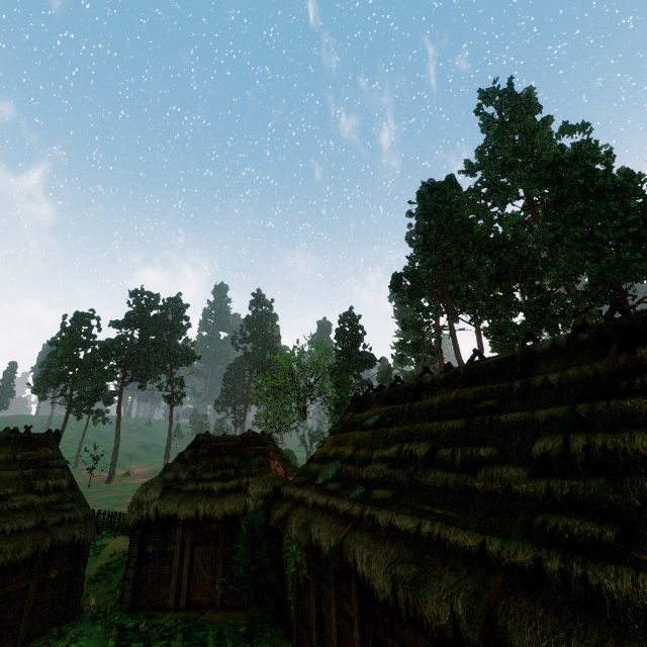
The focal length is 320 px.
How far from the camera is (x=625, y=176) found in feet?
88.5

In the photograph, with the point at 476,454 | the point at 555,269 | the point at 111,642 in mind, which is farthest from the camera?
the point at 555,269

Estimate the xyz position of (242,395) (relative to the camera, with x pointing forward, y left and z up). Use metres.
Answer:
(76.38, 19.21, -17.07)

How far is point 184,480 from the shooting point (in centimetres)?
1435

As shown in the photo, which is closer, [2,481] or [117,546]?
[2,481]

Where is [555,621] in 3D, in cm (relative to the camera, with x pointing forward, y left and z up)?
(363, -261, -335)

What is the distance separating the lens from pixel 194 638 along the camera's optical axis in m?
10.4

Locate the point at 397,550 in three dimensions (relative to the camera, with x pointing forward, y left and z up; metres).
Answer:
(6.19, -1.42, -4.34)

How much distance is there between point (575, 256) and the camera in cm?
2836

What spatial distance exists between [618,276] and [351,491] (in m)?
28.1

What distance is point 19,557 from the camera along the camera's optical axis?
12.4 m

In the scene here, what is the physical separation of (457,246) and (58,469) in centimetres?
3756

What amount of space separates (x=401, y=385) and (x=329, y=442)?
13.1ft

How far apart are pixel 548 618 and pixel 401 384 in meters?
9.15

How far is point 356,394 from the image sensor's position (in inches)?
626

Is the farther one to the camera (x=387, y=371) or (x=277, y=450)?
(x=387, y=371)

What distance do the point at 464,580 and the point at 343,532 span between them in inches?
142

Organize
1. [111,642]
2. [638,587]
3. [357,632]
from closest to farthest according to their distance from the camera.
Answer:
[638,587]
[357,632]
[111,642]

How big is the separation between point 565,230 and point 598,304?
718 cm

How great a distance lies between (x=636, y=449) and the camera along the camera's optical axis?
4.36 m

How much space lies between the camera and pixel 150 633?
10789mm

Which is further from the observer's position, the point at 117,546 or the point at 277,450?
the point at 117,546

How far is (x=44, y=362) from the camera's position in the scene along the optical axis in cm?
5675
